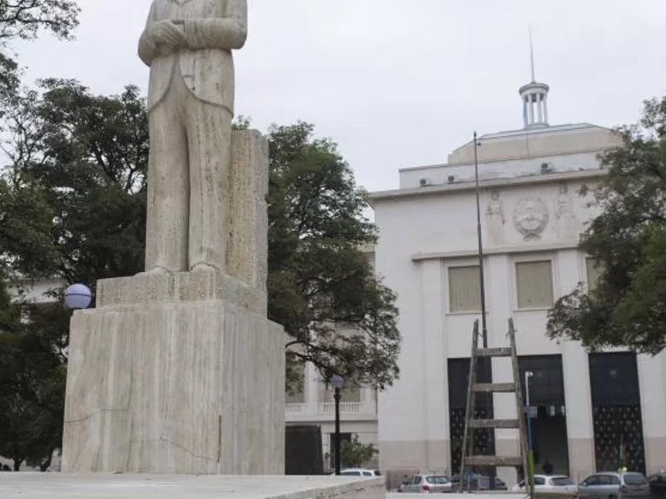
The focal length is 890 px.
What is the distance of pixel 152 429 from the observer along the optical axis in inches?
279

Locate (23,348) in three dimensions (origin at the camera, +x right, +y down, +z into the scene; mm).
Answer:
(-7543, 2420, 21575)

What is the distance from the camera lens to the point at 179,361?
23.5 ft

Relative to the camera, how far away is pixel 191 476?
20.7ft

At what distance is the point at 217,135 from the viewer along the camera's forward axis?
8.11 metres

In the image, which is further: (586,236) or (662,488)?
(662,488)

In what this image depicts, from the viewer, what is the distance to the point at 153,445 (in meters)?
7.05

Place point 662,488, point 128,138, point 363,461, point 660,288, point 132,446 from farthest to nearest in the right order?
point 363,461, point 662,488, point 128,138, point 660,288, point 132,446

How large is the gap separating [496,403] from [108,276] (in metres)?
25.7

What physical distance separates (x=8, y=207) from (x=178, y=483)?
10.5 meters

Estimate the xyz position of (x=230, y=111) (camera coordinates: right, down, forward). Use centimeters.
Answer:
(-96, -130, 827)

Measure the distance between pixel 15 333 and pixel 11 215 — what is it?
851 cm

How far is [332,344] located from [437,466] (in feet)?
63.0

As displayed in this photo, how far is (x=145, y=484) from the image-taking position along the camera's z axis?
17.1ft

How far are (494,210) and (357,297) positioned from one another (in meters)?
21.0

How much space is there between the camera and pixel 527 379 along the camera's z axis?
40861 millimetres

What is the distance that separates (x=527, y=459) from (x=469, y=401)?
2.37m

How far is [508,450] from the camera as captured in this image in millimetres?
40974

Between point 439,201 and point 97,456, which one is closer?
point 97,456

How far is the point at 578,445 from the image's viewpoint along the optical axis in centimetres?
4153

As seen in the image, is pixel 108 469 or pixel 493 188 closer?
pixel 108 469

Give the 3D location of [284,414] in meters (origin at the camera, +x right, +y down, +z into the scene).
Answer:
(-0.47, 1.58, 8.53)

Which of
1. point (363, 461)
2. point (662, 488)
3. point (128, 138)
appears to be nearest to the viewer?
point (128, 138)
